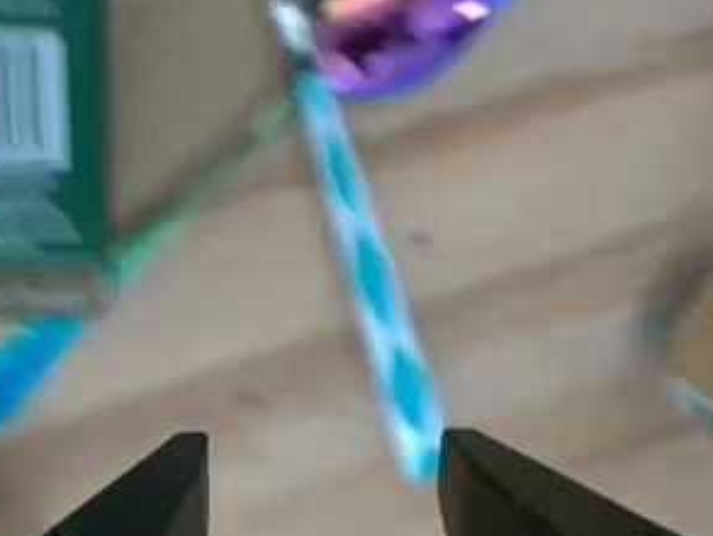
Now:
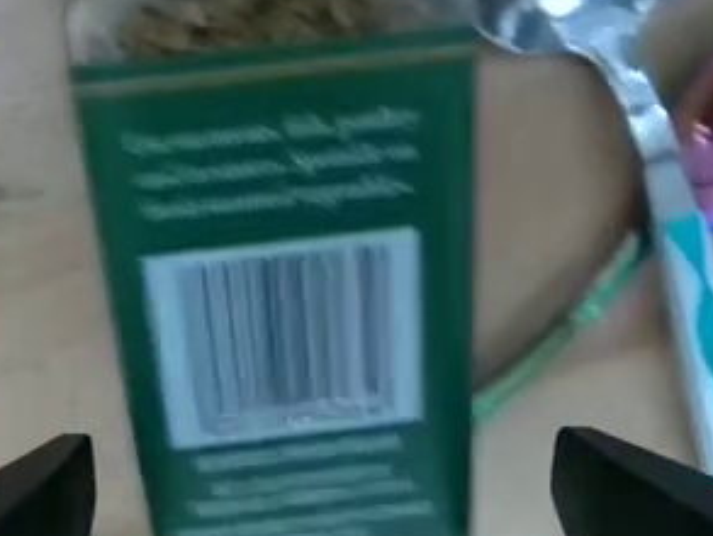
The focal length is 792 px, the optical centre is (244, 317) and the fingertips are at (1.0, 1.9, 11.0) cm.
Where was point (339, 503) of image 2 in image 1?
[16, 221]
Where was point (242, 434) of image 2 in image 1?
out of view
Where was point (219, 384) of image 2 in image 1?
out of view
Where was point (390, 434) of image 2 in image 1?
[48, 177]
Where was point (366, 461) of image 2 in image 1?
[31, 193]
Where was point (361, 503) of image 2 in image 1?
[31, 223]
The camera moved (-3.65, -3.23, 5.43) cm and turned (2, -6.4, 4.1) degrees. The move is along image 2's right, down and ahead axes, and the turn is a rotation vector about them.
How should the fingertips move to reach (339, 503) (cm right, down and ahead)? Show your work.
Same point in image 1: (16, 221)
Lens distortion: small
With the camera's turn undone = (16, 221) rotated by (-2, 6.4, -4.1) degrees = (105, 264)
Disparity in y = 264 - 503 = -239 px
Pixels from centre = 264 - 317 = -53 px
Depth = (focal length · move down - pixels from centre · move ahead) / disparity = (792 · (-3.23) - (-53) · 5.43) / (-239) = (-2558.16 - (-287.79)) / (-239) = -2270.37 / (-239) = 9.5 cm
Right of the camera = (x - centre x) · depth / focal length = (339 - 244) · 9.5 / 792 = 1.1 cm
Down from the camera = (y - centre y) · depth / focal length = (503 - 317) · 9.5 / 792 = 2.2 cm
Offset = (right, down, depth) - fingertips = (1.1, 2.2, 9.5) - (1.0, 1.9, 11.0) = (0.1, 0.3, -1.5) cm
Would the fingertips close on that exact spot? yes
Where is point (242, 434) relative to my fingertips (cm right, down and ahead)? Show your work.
Same point in image 1: out of view, so can't triangulate
Depth by eye ≈ 9.1 cm
Right of the camera = (x - centre x) · depth / focal length = (242 - 244) · 9.1 / 792 = 0.0 cm
Down from the camera = (y - centre y) · depth / focal length = (434 - 317) · 9.1 / 792 = 1.3 cm
Offset = (right, down, depth) - fingertips = (0.0, 1.3, 9.1) - (1.0, 1.9, 11.0) = (-1.0, -0.6, -1.9) cm
Would the fingertips close on that exact spot? maybe
